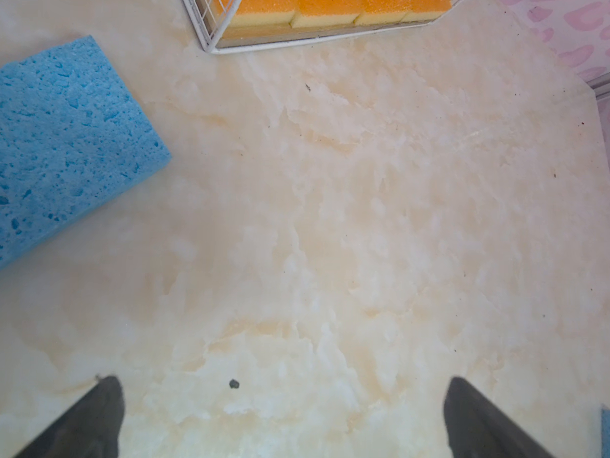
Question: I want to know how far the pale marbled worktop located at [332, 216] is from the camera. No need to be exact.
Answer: 27 centimetres

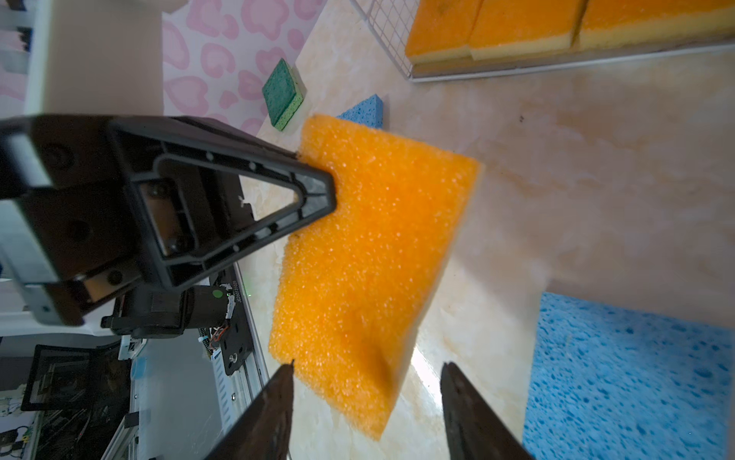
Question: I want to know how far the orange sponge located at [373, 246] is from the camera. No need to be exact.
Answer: 10 centimetres

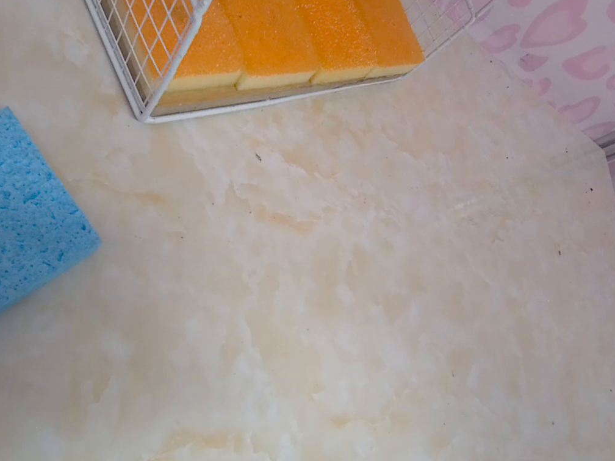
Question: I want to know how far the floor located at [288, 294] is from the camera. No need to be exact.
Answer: 28 centimetres

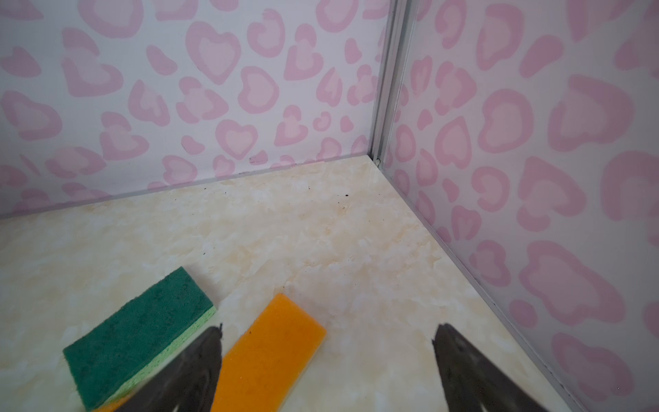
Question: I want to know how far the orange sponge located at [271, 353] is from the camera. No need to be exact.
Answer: 23 centimetres

